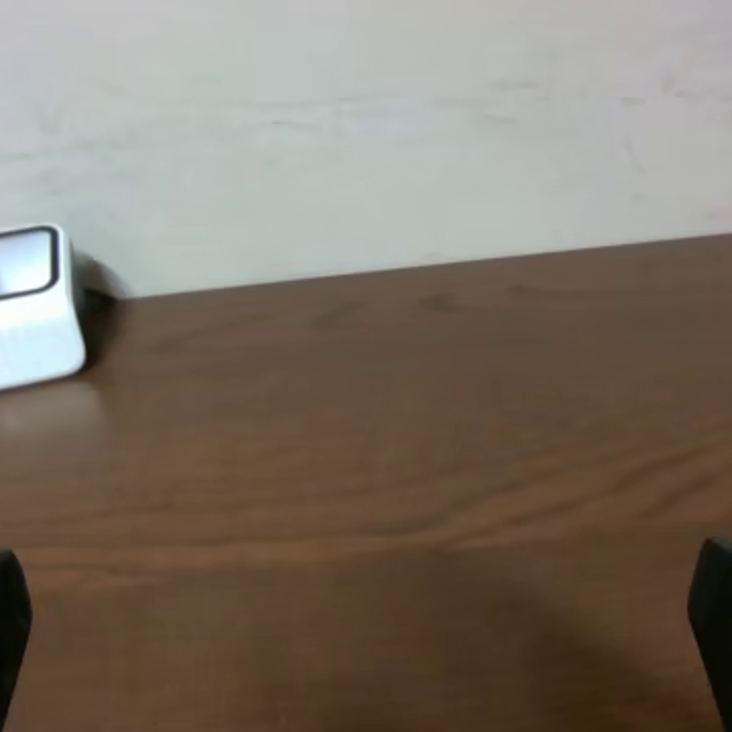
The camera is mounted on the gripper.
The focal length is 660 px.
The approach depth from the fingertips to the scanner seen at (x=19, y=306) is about 36.9 cm.
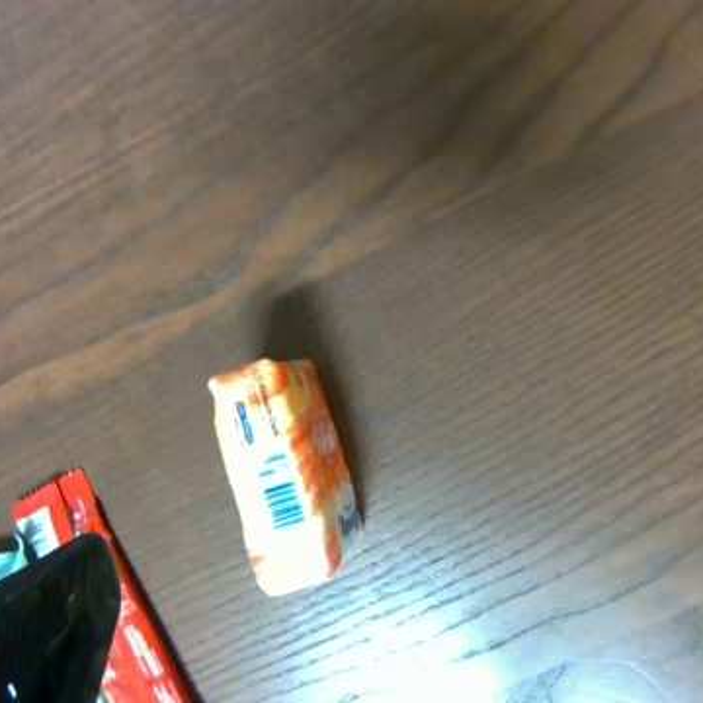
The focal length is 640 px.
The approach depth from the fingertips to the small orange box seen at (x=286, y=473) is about 9.7 cm.
